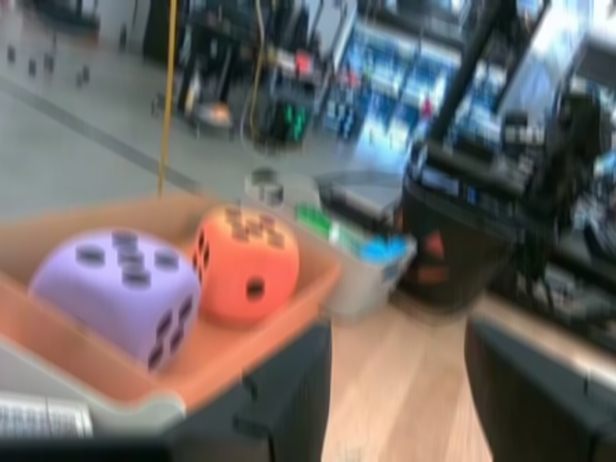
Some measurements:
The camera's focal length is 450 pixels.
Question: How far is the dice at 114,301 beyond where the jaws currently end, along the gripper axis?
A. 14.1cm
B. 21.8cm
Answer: A. 14.1cm

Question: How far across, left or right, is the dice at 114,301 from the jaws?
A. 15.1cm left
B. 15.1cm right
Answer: A. 15.1cm left

